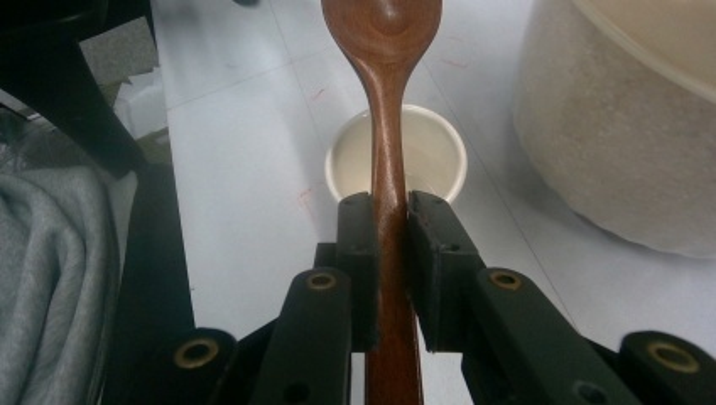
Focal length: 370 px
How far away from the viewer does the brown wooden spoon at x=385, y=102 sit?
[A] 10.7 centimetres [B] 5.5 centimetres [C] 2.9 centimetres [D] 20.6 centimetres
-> A
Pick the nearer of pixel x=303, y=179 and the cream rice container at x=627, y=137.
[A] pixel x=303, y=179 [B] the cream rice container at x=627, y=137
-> B
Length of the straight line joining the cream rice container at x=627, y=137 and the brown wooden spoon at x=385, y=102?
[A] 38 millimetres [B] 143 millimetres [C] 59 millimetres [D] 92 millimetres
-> D
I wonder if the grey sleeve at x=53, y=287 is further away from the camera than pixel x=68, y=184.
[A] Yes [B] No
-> B
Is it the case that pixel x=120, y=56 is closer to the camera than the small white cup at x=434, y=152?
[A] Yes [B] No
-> B
